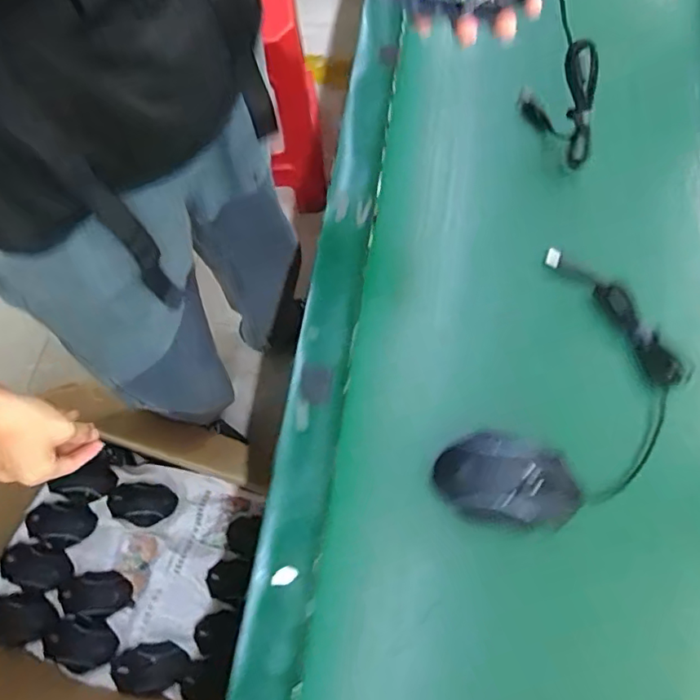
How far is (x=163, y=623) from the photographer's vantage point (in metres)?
0.875

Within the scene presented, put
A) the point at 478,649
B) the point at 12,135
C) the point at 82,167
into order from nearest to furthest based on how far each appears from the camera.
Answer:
1. the point at 12,135
2. the point at 82,167
3. the point at 478,649

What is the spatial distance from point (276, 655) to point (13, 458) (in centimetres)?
27.5

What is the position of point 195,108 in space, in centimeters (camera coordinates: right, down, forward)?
(-11.7, -18.4, 39.5)

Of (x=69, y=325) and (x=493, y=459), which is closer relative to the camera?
(x=493, y=459)

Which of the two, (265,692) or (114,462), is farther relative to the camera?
(114,462)

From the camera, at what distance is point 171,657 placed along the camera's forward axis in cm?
86.5

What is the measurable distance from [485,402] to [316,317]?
0.227 metres

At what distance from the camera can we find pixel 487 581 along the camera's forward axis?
52.6 centimetres

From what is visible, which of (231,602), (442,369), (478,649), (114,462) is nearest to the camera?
(478,649)

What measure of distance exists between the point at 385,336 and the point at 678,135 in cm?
43.5

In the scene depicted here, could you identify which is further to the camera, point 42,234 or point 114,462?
point 114,462

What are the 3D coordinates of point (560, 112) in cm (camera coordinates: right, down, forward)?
(22.6, -25.4, 55.1)

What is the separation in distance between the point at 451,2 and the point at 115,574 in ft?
3.107

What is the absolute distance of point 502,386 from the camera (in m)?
0.578

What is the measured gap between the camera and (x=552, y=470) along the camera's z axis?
0.434 m

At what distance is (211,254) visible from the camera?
766mm

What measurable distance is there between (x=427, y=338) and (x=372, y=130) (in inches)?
9.78

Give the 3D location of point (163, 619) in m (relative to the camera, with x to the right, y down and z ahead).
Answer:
(-0.312, 0.452, 0.877)

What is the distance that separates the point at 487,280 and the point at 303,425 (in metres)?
0.301

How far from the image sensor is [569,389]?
526mm

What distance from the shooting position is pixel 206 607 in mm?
883

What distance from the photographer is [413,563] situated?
56.3 centimetres
